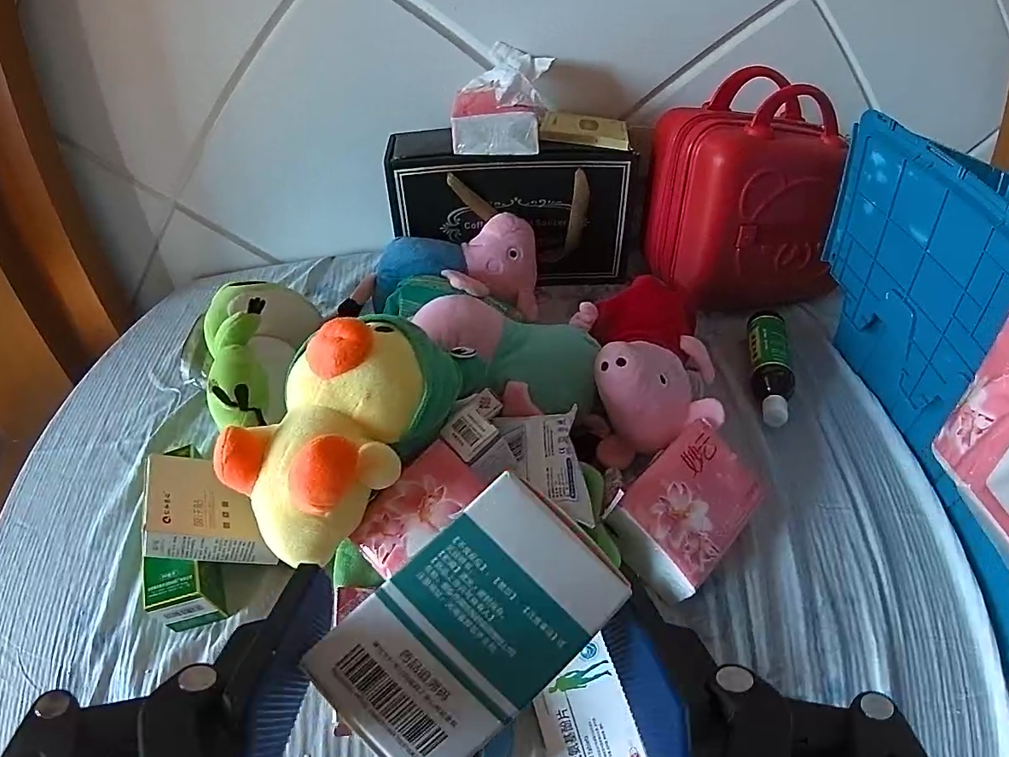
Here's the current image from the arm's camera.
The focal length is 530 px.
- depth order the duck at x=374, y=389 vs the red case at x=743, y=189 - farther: red case
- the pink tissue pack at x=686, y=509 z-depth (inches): 13.9
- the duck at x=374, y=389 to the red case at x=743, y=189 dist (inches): 16.5
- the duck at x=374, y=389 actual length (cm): 16.1
